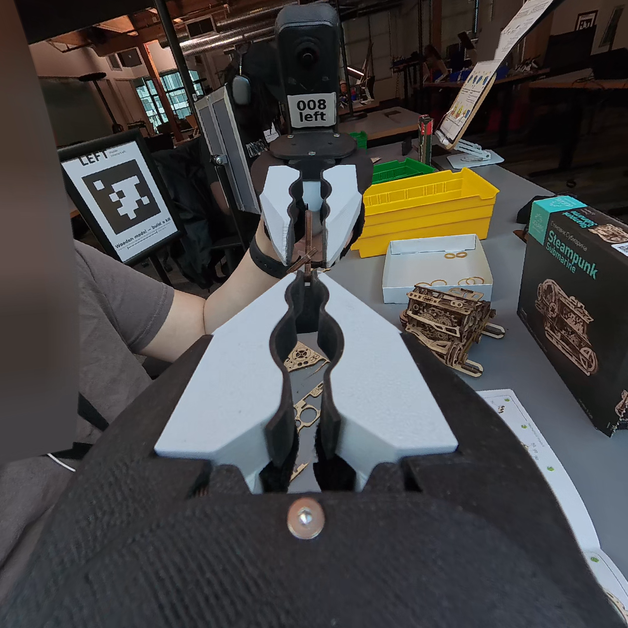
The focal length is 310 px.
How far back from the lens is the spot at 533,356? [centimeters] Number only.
40.1
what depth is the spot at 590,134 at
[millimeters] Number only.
3365
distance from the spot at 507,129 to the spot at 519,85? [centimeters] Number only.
51.6
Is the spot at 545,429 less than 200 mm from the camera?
no
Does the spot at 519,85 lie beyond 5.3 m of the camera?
no
